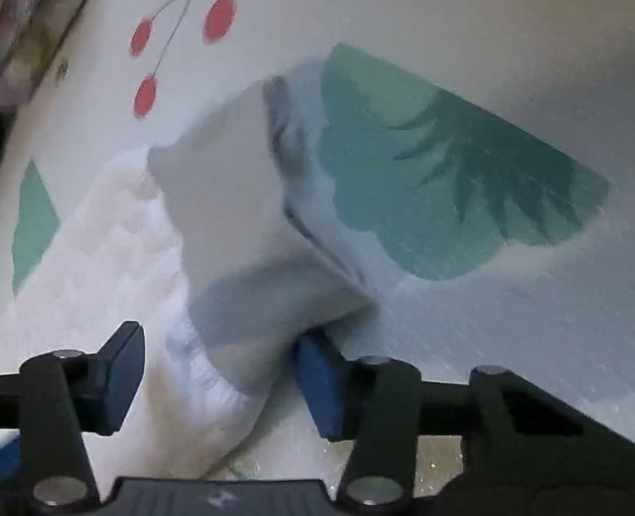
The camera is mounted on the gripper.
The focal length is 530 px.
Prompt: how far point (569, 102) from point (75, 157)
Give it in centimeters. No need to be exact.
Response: 28

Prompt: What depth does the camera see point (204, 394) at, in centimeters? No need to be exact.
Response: 15

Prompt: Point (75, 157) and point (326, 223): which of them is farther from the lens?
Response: point (75, 157)

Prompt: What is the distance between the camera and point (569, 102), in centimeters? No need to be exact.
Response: 12

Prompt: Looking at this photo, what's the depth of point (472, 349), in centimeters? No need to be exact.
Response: 13

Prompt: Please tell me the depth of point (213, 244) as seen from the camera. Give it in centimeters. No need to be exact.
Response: 16

